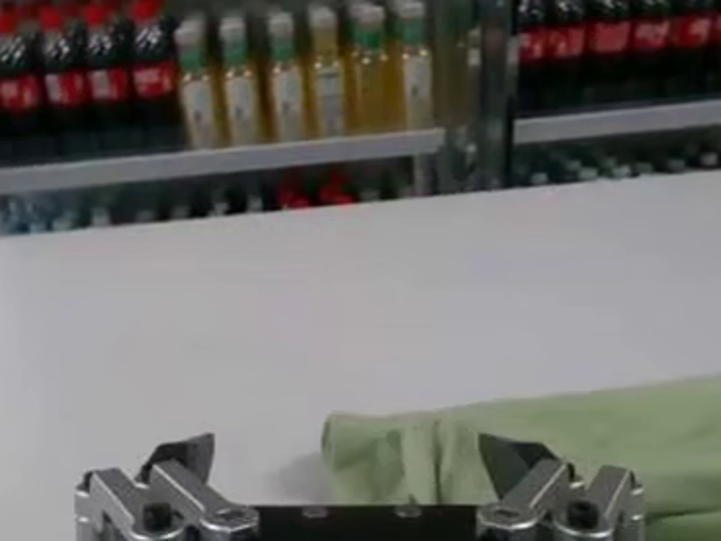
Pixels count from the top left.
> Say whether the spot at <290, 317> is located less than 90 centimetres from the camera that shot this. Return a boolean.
True
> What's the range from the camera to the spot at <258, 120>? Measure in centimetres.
106.8 centimetres
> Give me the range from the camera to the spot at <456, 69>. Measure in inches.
40.8 inches
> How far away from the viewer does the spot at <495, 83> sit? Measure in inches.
38.4 inches
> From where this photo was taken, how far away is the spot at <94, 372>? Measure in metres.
0.363 metres
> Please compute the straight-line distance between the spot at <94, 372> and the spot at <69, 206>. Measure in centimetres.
101.6 centimetres
